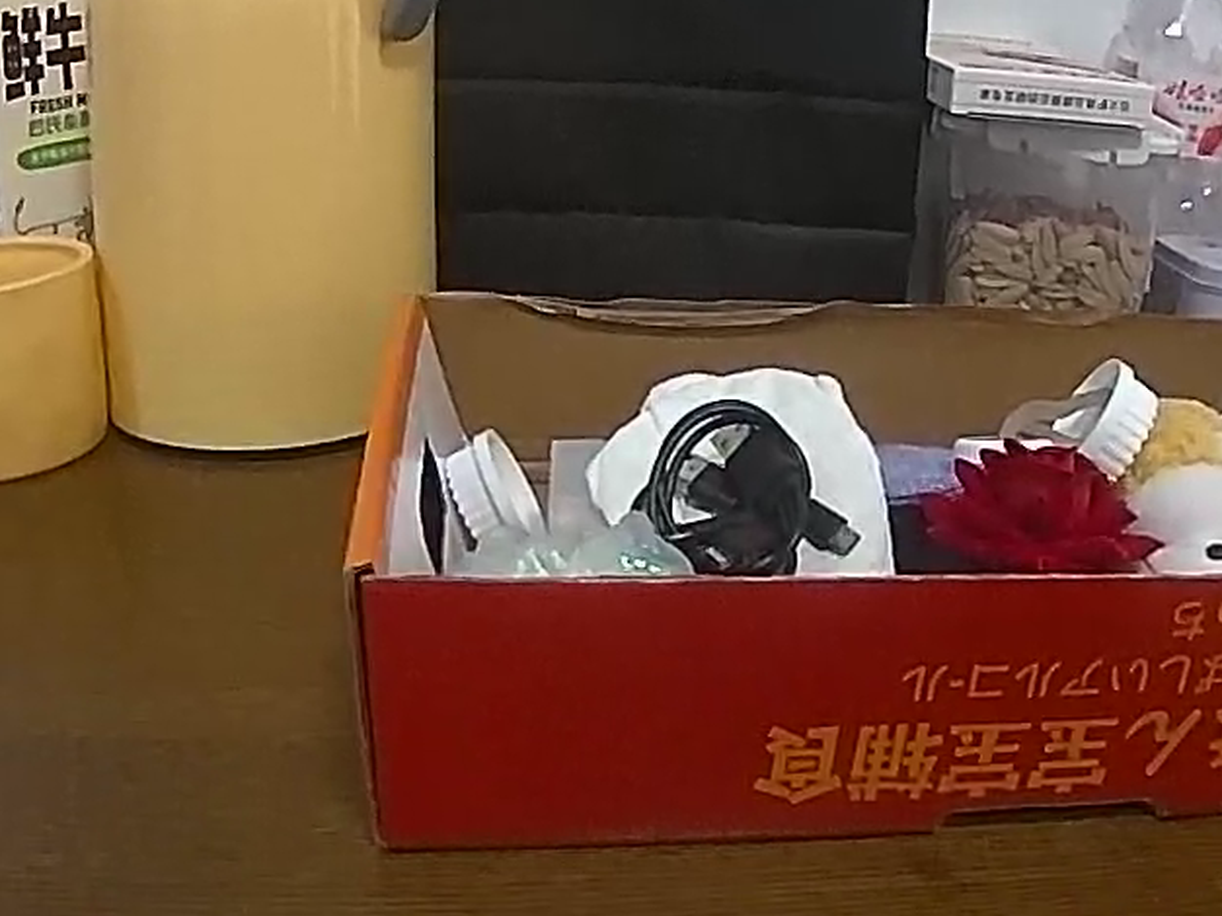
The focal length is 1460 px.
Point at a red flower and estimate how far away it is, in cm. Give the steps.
Location: (1030, 505)
Endpoints: (924, 505), (1129, 512)
Span in the image = √((1129 - 924)² + (512 - 505)²) = 205 px
Real span ≈ 5.5 cm
Depth = focal length × real span / span in the image = 1460 × 5.5 / 205 = 39.2 cm
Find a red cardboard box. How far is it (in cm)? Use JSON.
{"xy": [521, 706], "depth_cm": 31.3}
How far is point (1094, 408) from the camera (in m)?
0.42
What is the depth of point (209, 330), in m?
0.53
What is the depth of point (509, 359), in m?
0.51
